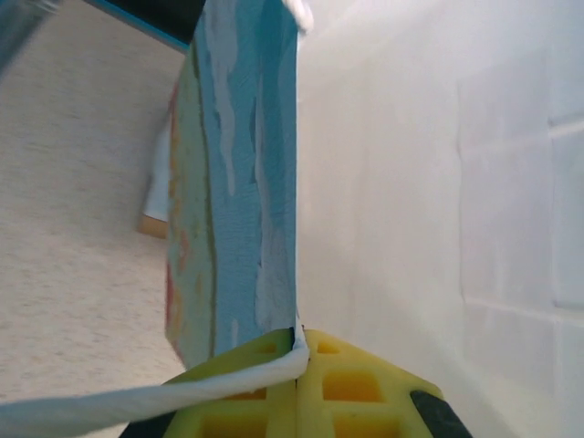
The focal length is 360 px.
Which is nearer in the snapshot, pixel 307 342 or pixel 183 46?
pixel 307 342

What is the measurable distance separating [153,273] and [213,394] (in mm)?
424

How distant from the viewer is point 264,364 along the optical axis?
68mm

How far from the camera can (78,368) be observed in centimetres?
37.6

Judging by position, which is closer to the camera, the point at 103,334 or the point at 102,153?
the point at 103,334

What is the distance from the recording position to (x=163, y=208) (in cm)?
42.5

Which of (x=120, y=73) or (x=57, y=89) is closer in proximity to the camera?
(x=57, y=89)

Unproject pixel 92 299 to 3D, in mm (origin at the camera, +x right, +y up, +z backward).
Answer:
(-230, -94, -407)

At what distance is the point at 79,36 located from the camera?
0.520m

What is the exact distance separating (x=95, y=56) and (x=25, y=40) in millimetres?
84

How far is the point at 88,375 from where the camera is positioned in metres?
0.378

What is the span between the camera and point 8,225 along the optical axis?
0.392m

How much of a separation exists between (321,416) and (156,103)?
0.570 m

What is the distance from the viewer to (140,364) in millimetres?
406

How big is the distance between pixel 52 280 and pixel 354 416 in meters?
0.438

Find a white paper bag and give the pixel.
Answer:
[411,182]

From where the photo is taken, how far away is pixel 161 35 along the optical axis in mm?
603

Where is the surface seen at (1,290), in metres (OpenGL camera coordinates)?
(-0.304, -0.076, -0.368)
